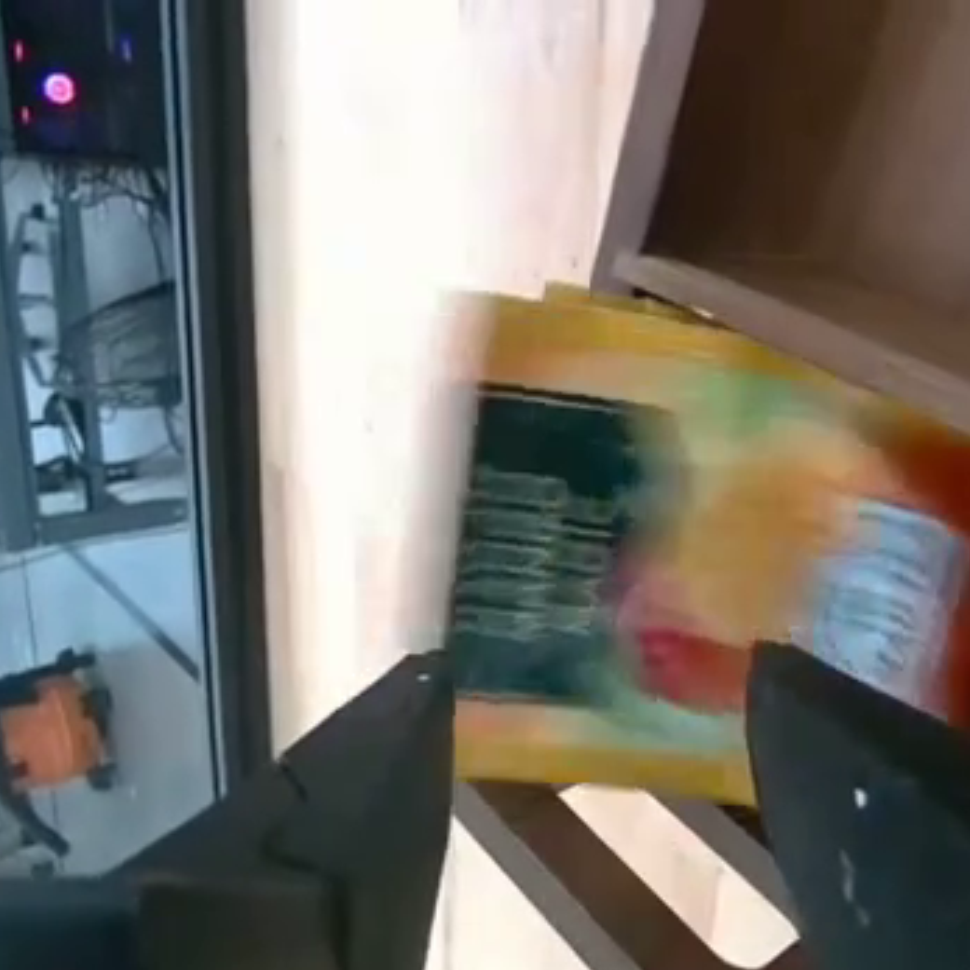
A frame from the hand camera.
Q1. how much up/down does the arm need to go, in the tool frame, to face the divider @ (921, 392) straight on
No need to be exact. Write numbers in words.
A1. up: four centimetres

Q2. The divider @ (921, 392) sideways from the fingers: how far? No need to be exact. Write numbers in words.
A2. right: three centimetres

